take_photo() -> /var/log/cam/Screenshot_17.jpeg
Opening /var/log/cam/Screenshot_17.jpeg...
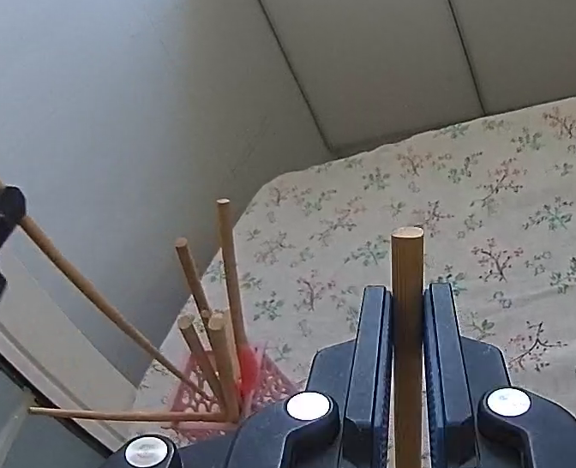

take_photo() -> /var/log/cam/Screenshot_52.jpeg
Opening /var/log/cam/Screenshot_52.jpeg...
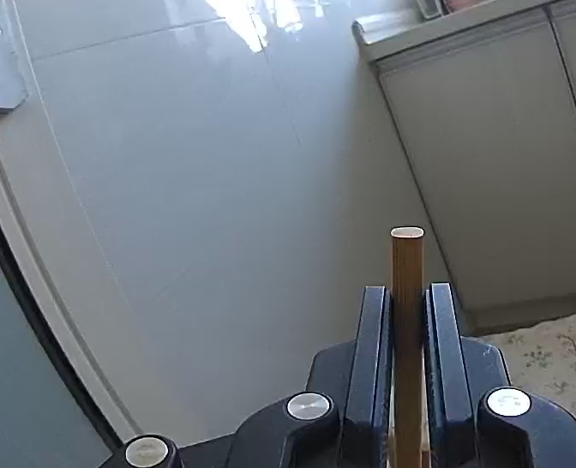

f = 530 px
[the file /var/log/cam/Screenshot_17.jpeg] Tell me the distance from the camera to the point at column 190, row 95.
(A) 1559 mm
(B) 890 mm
B

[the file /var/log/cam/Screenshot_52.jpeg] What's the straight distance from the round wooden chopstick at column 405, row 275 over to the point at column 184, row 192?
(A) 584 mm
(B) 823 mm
A

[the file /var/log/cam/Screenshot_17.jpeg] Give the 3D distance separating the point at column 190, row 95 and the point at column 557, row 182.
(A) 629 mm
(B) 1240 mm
A

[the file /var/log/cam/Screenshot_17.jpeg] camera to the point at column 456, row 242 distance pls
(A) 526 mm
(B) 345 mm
A

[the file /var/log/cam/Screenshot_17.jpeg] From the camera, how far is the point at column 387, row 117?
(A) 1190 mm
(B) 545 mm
A

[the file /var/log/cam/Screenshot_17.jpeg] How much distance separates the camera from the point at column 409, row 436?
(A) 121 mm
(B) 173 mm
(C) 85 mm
A

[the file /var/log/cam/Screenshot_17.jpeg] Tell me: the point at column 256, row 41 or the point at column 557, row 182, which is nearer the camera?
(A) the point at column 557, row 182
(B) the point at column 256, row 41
A

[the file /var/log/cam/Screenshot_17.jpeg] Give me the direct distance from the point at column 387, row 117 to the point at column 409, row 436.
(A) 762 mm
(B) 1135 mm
B

